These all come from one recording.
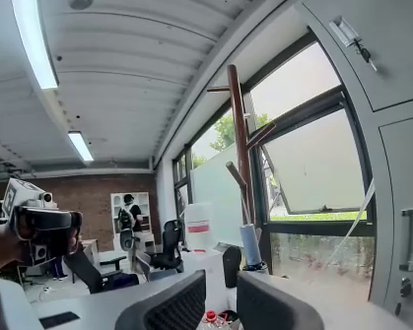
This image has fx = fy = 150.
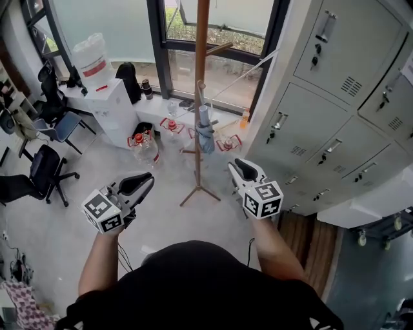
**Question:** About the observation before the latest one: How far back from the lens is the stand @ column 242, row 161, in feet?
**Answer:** approximately 1.4 ft

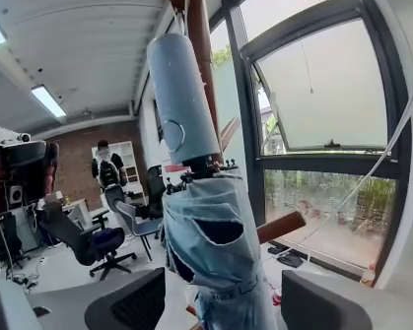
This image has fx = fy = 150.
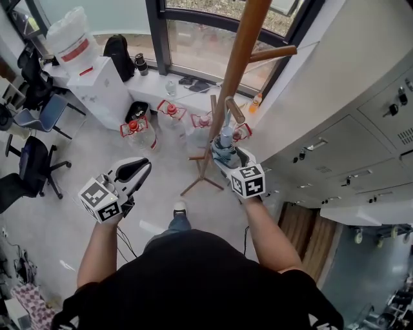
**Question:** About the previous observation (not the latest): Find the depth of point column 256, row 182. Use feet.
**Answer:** approximately 3.9 ft

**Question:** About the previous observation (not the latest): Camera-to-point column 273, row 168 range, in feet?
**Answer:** approximately 3.4 ft

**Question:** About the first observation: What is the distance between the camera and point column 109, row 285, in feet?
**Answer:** approximately 3.7 ft

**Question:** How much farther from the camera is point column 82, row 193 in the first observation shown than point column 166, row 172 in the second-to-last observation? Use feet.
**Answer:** 7.7 ft

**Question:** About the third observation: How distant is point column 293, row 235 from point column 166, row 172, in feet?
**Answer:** approximately 4.2 ft

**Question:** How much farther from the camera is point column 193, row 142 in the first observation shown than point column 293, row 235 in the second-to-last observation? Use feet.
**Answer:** 6.4 ft

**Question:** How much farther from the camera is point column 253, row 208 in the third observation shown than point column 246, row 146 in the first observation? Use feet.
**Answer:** 2.7 ft

